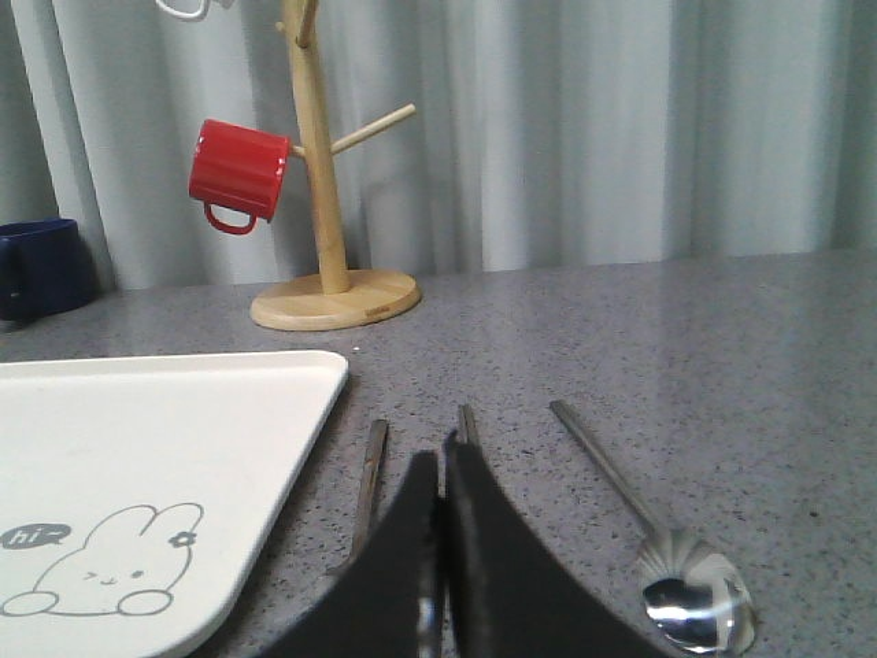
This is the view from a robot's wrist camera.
Input: How far are you from the tray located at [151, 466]? Measure from the fingertips. Answer in centimeters.
Output: It measures 28.6 centimetres.
Input: In the image, to point at the spoon located at [695, 595], up or down for the end effector?
Output: Nudge it down.
Input: In the left-right direction, how far is the spoon located at [695, 595] from the fingers in centimeters?
Output: Close to 8.7 centimetres to the right.
Input: How far does the TCP still need to travel forward to reach the level of the spoon located at [695, 595] in centimeters?
Output: 8.9 centimetres more.
